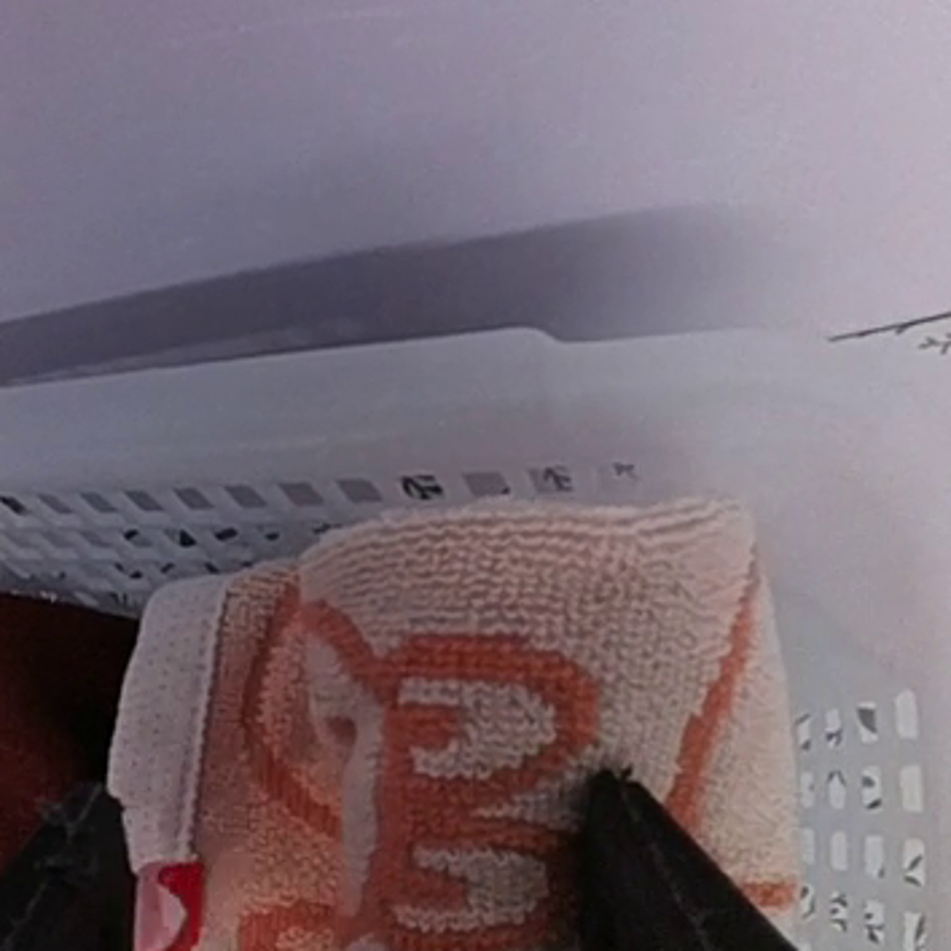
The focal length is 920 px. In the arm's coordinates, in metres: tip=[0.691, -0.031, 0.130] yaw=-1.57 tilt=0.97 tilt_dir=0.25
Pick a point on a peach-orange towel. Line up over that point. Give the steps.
Peach-orange towel: at (514, 675)
Going straight down, the gripper lands at: (358, 829)
Error right in the picture ≈ 0.020 m
Error up in the picture ≈ 0.016 m
Picture right, in the arm's axes = (cos(yaw), sin(yaw)) = (cos(-1.57), sin(-1.57)) = (0.001, -1.000)
Picture up, in the arm's axes = (-sin(yaw), cos(yaw)) = (1.000, 0.001)
Move = error right × picture right + error up × picture up = 0.020 × (0.001, -1.000) + 0.016 × (1.000, 0.001) = (0.016, -0.020) m
New position = tip + move = (0.691, -0.031) + (0.016, -0.020) = (0.707, -0.051) m
Distance to move = √(0.016² + (-0.020)²) = 0.026 m
Already lined up (within 0.02 m)? 0.026 ≥ 0.02, so no
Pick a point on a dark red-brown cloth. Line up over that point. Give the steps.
Dark red-brown cloth: at (20, 672)
Going straight down, the gripper lands at: (358, 829)
Error right in the picture ≈ -0.100 m
Error up in the picture ≈ 0.029 m
Picture right, in the arm's axes = (cos(yaw), sin(yaw)) = (cos(-1.57), sin(-1.57)) = (0.001, -1.000)
Picture up, in the arm's axes = (-sin(yaw), cos(yaw)) = (1.000, 0.001)
Move = error right × picture right + error up × picture up = -0.100 × (0.001, -1.000) + 0.029 × (1.000, 0.001) = (0.029, 0.100) m
New position = tip + move = (0.691, -0.031) + (0.029, 0.100) = (0.720, 0.069) m
Distance to move = √(0.029² + 0.100²) = 0.104 m
Already lined up (within 0.02 m)? 0.104 ≥ 0.02, so no
